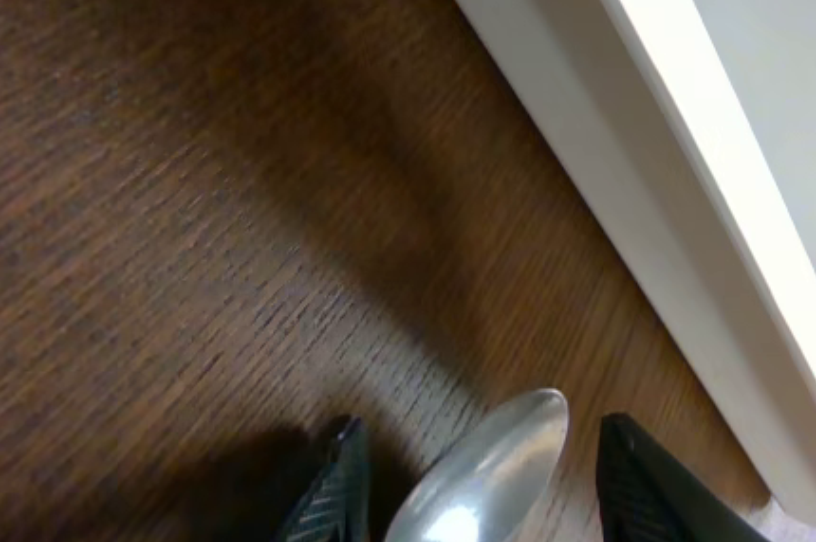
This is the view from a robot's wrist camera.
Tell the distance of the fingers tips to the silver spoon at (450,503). 9 mm
